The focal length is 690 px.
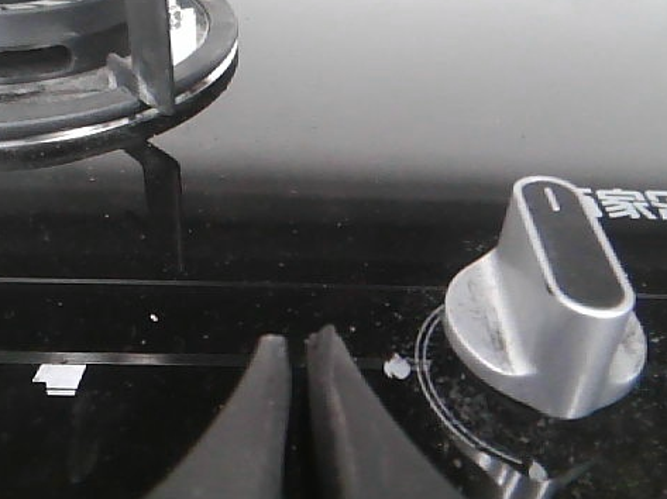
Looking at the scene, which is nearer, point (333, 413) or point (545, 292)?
point (333, 413)

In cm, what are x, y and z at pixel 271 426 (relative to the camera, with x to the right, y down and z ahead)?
(-0.7, 2.0, 8.0)

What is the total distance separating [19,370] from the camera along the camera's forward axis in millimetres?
169

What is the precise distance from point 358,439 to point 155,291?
0.13 m

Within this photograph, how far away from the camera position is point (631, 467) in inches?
6.29

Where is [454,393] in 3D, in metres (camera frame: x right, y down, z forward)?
(0.028, 0.034, 0.169)

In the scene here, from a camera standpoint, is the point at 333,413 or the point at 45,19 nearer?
the point at 333,413

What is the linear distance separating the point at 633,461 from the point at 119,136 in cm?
19.1

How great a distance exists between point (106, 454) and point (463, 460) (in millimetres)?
76

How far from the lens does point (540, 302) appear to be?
0.14 m

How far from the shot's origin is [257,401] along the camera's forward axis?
0.09m

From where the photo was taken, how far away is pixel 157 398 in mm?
164

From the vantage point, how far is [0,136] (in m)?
0.23

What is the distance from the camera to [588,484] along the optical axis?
6.12 inches

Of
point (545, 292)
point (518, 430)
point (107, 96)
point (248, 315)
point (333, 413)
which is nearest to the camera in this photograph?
point (333, 413)

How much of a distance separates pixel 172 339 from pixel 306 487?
0.326 feet

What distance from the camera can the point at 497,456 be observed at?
0.16 meters

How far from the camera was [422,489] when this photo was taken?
67 millimetres

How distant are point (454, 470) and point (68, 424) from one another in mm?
85

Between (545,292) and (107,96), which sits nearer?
(545,292)

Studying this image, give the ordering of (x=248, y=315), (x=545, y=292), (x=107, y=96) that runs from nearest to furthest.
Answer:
(x=545, y=292) < (x=248, y=315) < (x=107, y=96)

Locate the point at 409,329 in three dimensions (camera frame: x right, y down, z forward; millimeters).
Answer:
(20, 21, 186)

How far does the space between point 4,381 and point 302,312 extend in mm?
75
